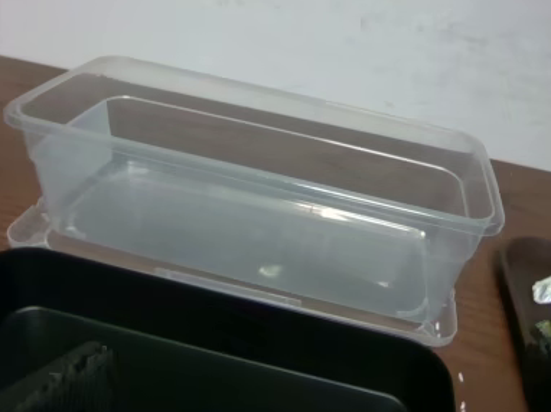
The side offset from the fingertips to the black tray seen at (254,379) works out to 37 mm left.
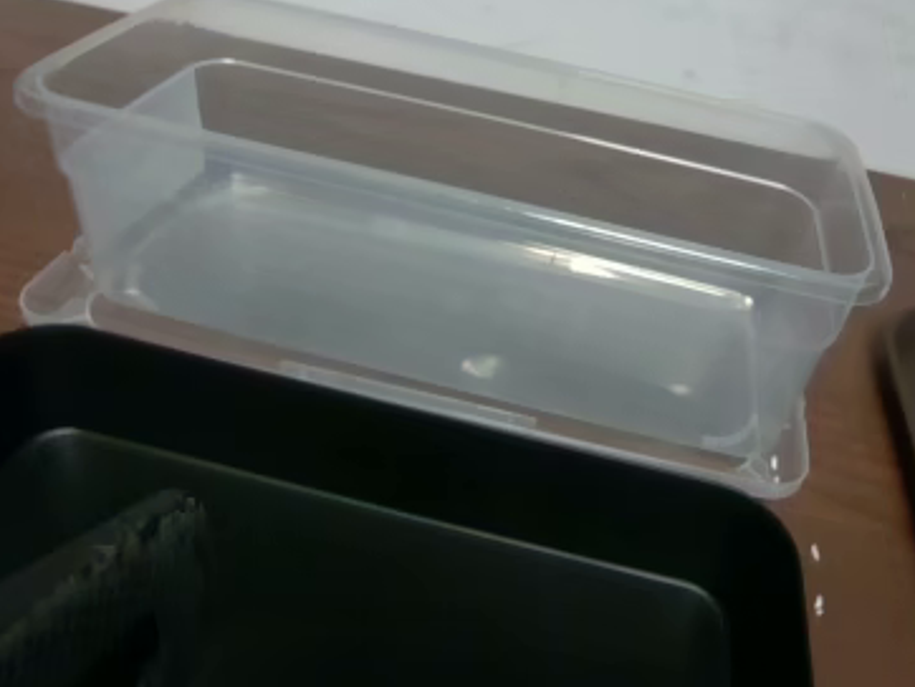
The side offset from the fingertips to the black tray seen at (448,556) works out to 38 mm left.
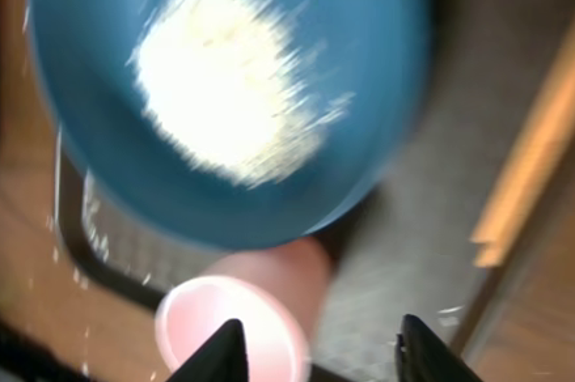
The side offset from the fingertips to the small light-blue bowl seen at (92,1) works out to 125 mm left.
